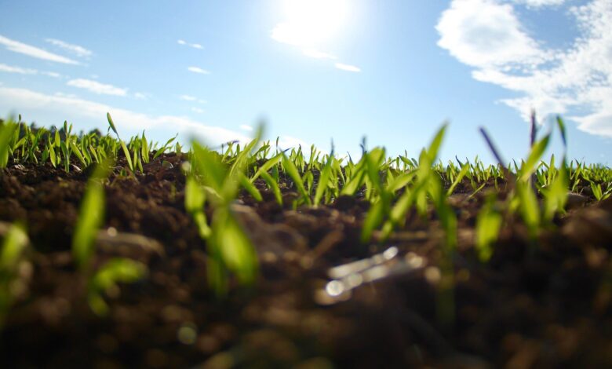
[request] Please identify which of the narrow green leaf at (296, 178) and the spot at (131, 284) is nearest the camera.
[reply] the spot at (131, 284)
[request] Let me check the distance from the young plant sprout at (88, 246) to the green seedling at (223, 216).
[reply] 5.7 centimetres
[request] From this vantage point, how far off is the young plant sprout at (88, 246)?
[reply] 23.1 centimetres
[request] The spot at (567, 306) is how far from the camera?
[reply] 23.5 centimetres
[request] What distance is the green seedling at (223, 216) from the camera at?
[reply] 22.6 centimetres
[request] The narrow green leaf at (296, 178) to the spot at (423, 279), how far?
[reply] 17.8 centimetres
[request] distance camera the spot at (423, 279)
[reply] 24.9 centimetres
